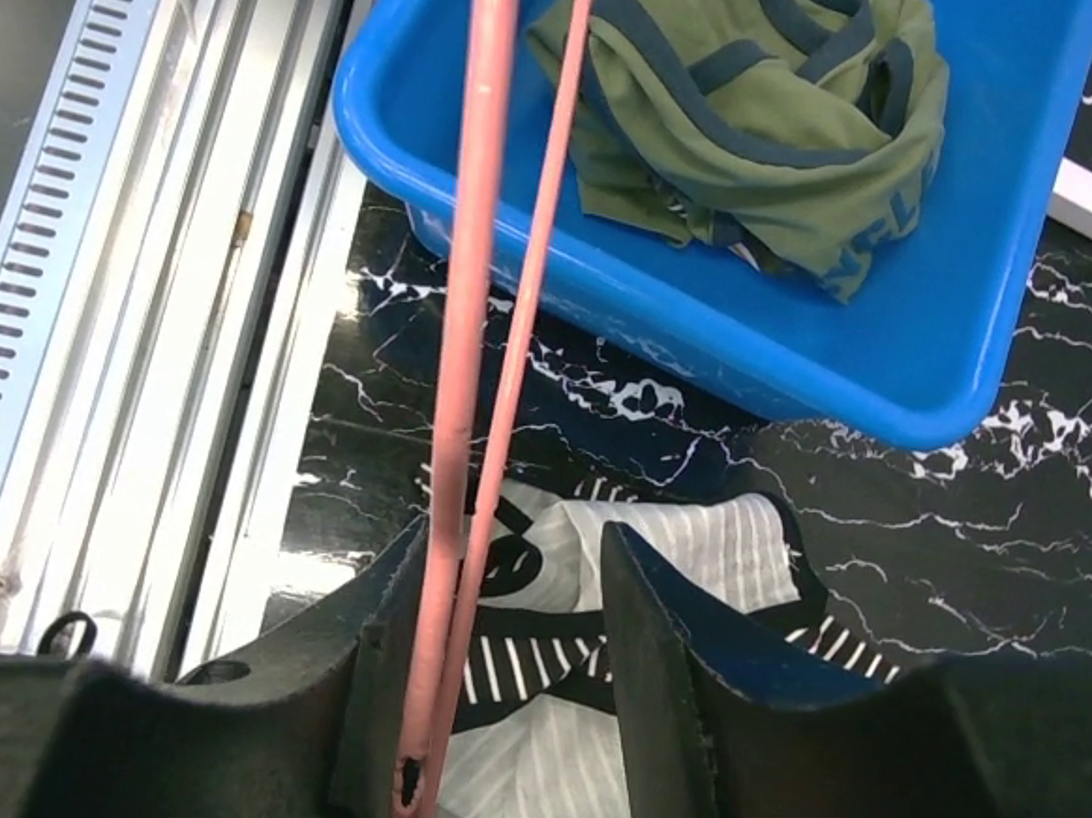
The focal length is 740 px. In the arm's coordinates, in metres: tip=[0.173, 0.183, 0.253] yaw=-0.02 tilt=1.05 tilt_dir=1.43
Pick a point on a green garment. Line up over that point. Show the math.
Green garment: at (762, 117)
Spot straight below the gripper: (431, 558)
Gap right in the picture ≈ 0.157 m
Gap up in the picture ≈ 0.218 m
Picture right, in the arm's axes = (cos(yaw), sin(yaw)) = (cos(-0.02), sin(-0.02)) = (1.000, -0.020)
Picture up, in the arm's axes = (-sin(yaw), cos(yaw)) = (0.020, 1.000)
Move = gap right × picture right + gap up × picture up = 0.157 × (1.000, -0.020) + 0.218 × (0.020, 1.000) = (0.161, 0.215) m
New position = tip + move = (0.173, 0.183) + (0.161, 0.215) = (0.334, 0.398) m
Length of the move = √(0.161² + 0.215²) = 0.269 m
Already lined up (within 0.02 m)? 0.269 ≥ 0.02, so no
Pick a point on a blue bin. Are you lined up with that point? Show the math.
Blue bin: at (901, 364)
Spot straight below the gripper: (431, 558)
Gap right in the picture ≈ 0.225 m
Gap up in the picture ≈ 0.093 m
Picture right, in the arm's axes = (cos(yaw), sin(yaw)) = (cos(-0.02), sin(-0.02)) = (1.000, -0.020)
Picture up, in the arm's axes = (-sin(yaw), cos(yaw)) = (0.020, 1.000)
Move = gap right × picture right + gap up × picture up = 0.225 × (1.000, -0.020) + 0.093 × (0.020, 1.000) = (0.227, 0.088) m
New position = tip + move = (0.173, 0.183) + (0.227, 0.088) = (0.400, 0.271) m
Length of the move = √(0.227² + 0.088²) = 0.243 m
Lined up (within 0.02 m)? 0.243 ≥ 0.02, so no
